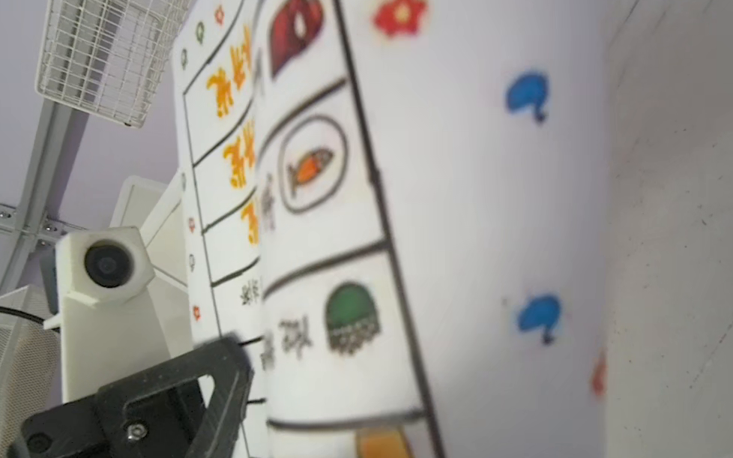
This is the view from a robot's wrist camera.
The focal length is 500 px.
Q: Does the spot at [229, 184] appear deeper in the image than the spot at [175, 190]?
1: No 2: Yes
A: 1
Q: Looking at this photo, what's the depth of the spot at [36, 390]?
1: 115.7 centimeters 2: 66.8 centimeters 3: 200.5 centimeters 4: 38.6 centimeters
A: 2
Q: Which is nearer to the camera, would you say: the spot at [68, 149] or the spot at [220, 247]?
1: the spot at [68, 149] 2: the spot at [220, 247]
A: 2
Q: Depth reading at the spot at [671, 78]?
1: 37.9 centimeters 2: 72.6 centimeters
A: 1
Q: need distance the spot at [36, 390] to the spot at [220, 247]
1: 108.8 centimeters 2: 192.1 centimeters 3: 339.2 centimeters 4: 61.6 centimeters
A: 4
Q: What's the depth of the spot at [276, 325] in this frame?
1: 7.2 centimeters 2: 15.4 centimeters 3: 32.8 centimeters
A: 1
